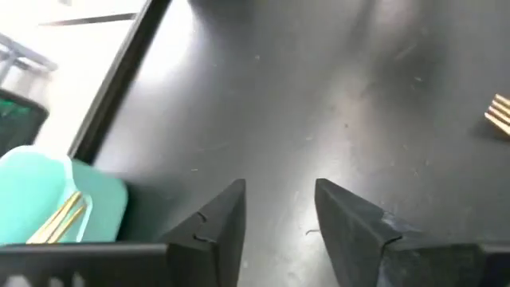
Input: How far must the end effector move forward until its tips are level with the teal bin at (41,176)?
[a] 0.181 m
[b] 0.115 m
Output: [a] 0.181 m
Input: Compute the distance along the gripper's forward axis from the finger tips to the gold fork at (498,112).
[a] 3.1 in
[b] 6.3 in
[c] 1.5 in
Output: [a] 3.1 in
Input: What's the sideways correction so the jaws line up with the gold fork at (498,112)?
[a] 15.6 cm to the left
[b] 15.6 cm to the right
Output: [b] 15.6 cm to the right
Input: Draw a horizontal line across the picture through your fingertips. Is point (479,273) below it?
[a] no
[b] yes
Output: [b] yes
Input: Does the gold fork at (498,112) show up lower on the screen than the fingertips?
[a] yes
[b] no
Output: [b] no
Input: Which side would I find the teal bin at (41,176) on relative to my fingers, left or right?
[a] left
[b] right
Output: [a] left
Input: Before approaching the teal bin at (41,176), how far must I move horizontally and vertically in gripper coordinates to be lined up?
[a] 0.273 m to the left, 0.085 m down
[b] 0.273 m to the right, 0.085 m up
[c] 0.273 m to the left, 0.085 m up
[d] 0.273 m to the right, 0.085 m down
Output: [a] 0.273 m to the left, 0.085 m down
